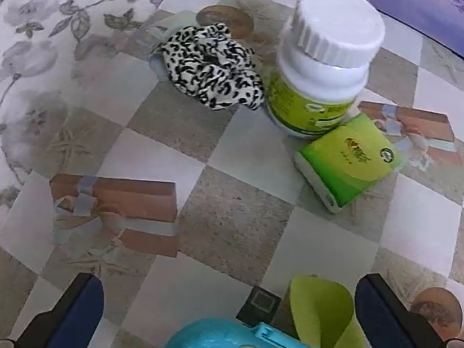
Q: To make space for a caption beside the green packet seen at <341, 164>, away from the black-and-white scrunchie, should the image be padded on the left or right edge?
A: right
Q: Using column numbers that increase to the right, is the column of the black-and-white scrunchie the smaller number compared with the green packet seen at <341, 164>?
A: yes
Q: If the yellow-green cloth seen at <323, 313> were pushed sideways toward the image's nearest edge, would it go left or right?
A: right
